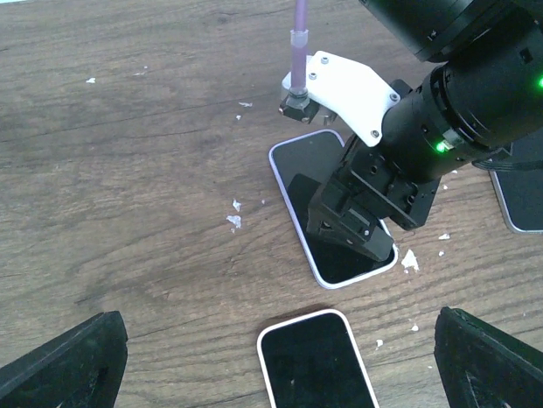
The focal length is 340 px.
real distance the spot at pixel (519, 23) to the spot at pixel (302, 366) = 0.246 metres
real distance the spot at pixel (503, 226) to the spot at pixel (209, 288) = 0.281 metres
real distance the spot at pixel (532, 253) to the spot at pixel (388, 352) = 0.167 metres
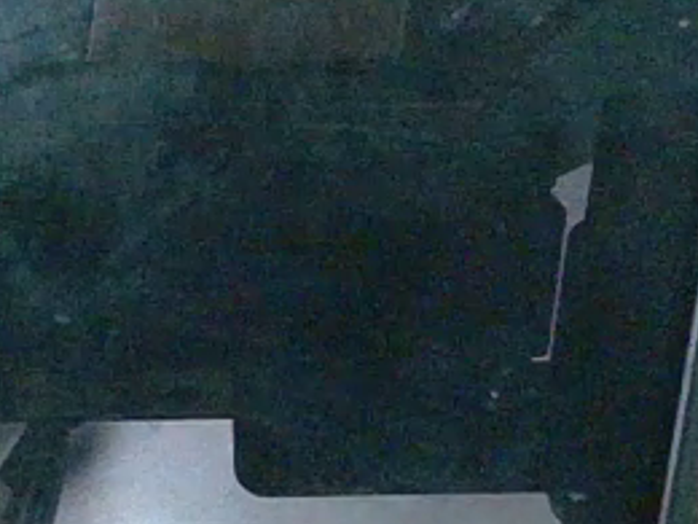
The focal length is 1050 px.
real distance the spot at pixel (157, 511) to the spot at pixel (685, 310) = 0.047 metres
real distance the spot at pixel (122, 514) to the spot at pixel (154, 162) = 0.032 metres
real distance the spot at pixel (170, 495) to the spot at pixel (573, 455) = 0.035 metres
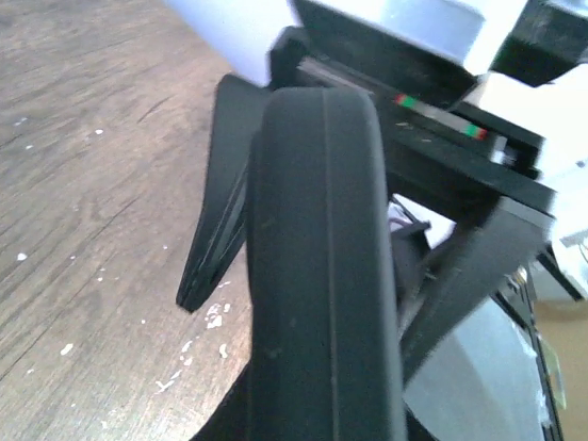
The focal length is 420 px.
real distance the spot at pixel (513, 180) to the spot at pixel (439, 434) = 0.503 metres
real distance the spot at pixel (246, 75) to the spot at pixel (332, 104) = 0.688 metres
real distance the spot at pixel (263, 52) to the spot at pixel (41, 143) = 0.405 metres
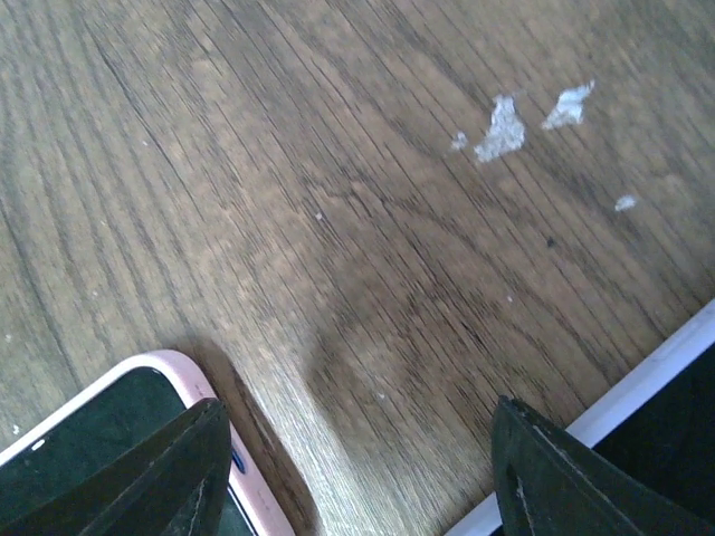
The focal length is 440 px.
real distance the spot at pixel (189, 443) to the spot at pixel (673, 362) = 0.099 metres
real distance the spot at pixel (434, 465) to the spot at pixel (163, 321) = 0.086 metres
real distance the spot at pixel (509, 281) to the spot at pixel (528, 417) = 0.034 metres
